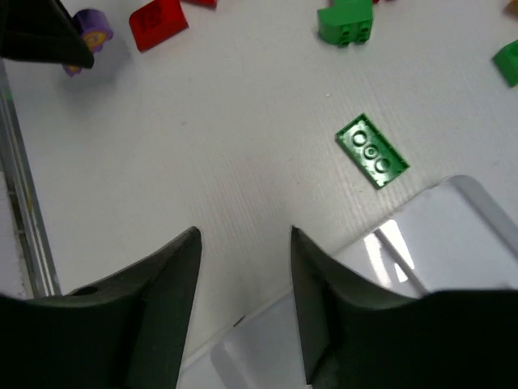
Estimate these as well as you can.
Rotate this image 180 degrees: would the green lego at pixel (360, 139) then appear higher than the small red lego at pixel (160, 19)? Answer in JSON. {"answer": "yes"}
With the camera looking straight north, which compass direction, west or east, leads from the green lego at pixel (360, 139) toward the small red lego at pixel (160, 19)? Answer in JSON. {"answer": "west"}
As a shutter curtain closes across the frame starting from the left, which is hidden last, the green lego at pixel (360, 139) or the small red lego at pixel (160, 19)? Answer in JSON. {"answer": "the green lego"}
